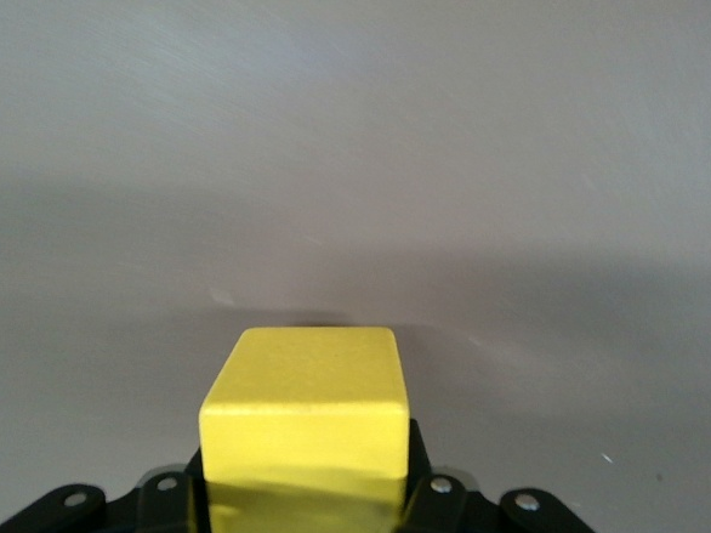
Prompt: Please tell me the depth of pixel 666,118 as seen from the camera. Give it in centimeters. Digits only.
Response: 16.0

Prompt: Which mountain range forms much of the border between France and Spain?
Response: The Pyrenees form much of the border between France and Spain.

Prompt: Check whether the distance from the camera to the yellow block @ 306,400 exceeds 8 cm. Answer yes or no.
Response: Yes

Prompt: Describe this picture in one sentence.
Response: A yellow block sits between the black parts of a gripper, in front of a plain, slightly shiny grey surface.

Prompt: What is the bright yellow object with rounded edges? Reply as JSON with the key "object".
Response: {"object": "block"}

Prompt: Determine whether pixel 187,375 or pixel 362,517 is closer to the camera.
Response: pixel 362,517

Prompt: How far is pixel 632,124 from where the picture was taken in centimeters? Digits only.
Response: 16.1

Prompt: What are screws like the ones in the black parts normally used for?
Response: Fastening parts together

